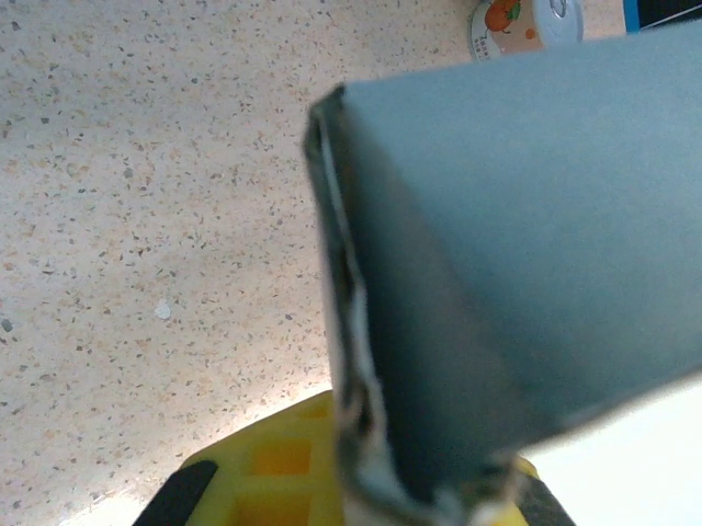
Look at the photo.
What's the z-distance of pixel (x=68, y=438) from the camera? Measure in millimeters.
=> 194
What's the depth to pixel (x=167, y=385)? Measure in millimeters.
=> 220
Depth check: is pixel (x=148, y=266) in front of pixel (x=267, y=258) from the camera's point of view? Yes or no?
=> yes
